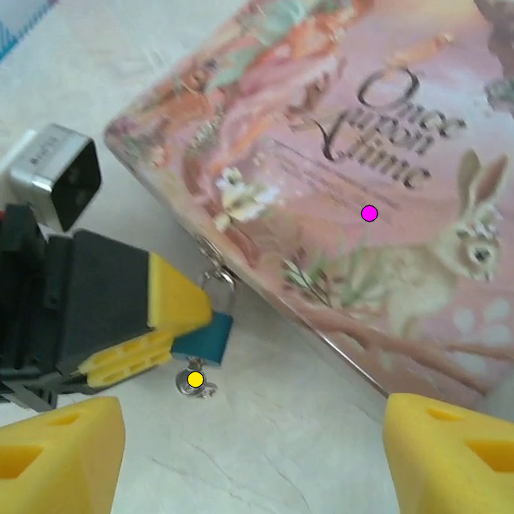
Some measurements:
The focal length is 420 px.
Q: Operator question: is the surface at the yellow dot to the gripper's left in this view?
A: Yes.
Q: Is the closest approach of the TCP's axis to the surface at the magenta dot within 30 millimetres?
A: No.
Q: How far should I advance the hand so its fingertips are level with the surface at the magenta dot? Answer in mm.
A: Roughly 90 millimetres.
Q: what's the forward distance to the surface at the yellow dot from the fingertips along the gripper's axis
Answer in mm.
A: Roughly 127 millimetres.
